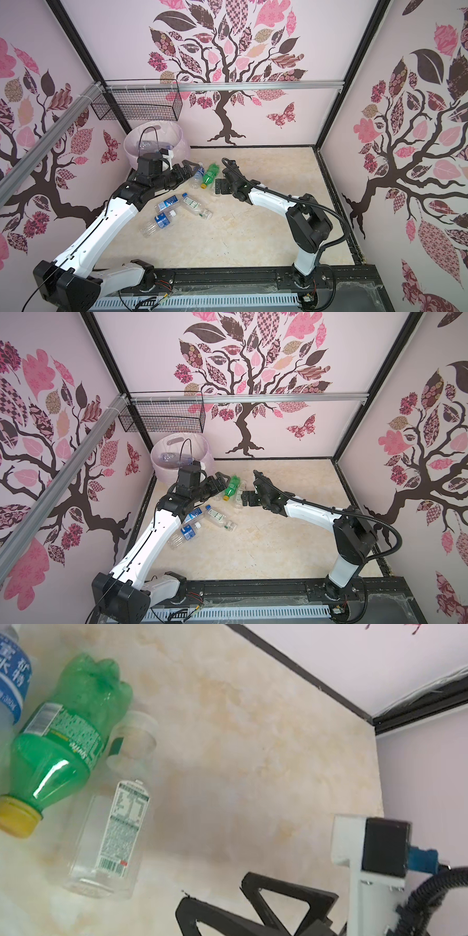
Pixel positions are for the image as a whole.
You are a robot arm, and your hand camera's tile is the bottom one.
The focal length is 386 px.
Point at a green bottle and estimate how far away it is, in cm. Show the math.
Location: (56, 744)
Endpoints: (1, 829), (118, 666)
Apparent size = √((118 − 1)² + (829 − 666)²) = 201 px
Actual size ≈ 16.2 cm
Distance from the camera = focal length × actual size ÷ apparent size = 386 × 16.2 ÷ 201 = 31.1 cm
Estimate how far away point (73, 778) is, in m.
0.31
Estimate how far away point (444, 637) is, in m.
0.69
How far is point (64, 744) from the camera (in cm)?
29.8
